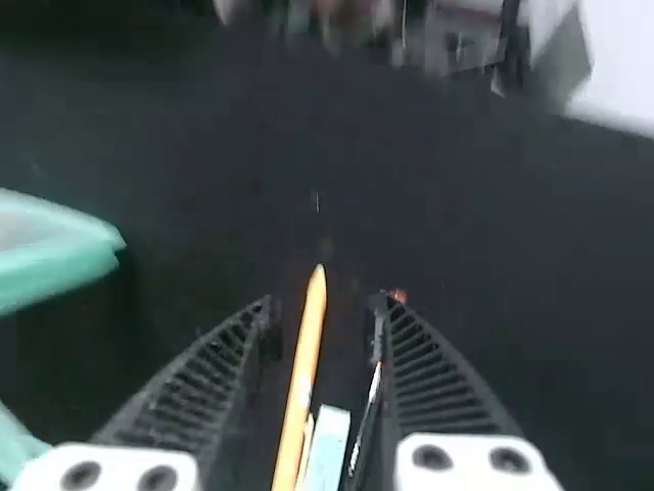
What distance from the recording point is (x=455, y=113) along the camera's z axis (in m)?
0.36

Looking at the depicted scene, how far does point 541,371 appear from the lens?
10.91 inches

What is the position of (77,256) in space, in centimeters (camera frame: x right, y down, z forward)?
(-13.7, 0.5, 24.6)

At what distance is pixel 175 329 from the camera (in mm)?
262

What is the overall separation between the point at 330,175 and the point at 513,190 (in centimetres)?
13.3

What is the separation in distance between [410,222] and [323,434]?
14.7 cm

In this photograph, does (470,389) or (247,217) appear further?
(247,217)

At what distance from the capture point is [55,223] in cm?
26.2

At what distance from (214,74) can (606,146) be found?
308 mm

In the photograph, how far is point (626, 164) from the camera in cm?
35.5

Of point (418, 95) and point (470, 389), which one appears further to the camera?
point (418, 95)

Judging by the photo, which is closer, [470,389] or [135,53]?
[470,389]

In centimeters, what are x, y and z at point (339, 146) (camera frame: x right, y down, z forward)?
(0.3, -7.2, 33.6)

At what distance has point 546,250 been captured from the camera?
0.32 meters

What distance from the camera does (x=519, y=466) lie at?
75mm

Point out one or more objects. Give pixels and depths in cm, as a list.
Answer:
- yellow pencil (304, 380): 25.5 cm

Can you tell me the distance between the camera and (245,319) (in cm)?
12.2
